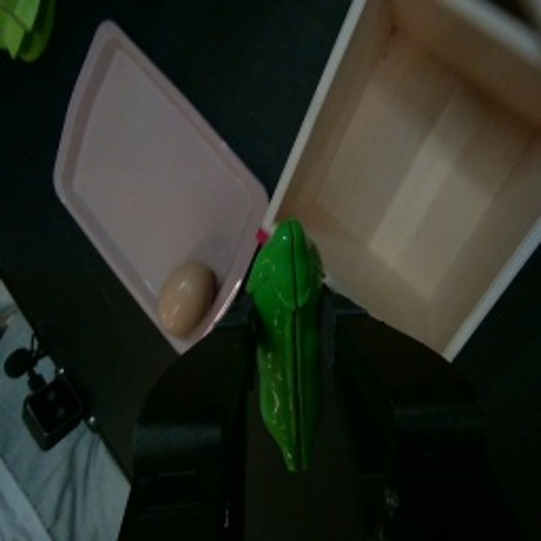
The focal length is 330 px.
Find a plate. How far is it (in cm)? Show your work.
Location: (138, 148)
Edges: (74, 87), (236, 290)
Size in pixels = sqrt((236 - 74)^2 + (290 - 87)^2) = 260 px
Real size ≈ 23.7 cm
Depth = focal length * real size / size in pixels = 330 * 23.7 / 260 = 30.1 cm
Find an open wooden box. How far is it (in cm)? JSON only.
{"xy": [434, 161], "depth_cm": 23.0}
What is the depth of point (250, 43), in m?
0.275
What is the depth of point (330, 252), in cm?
21.8
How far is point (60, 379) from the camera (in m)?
0.409
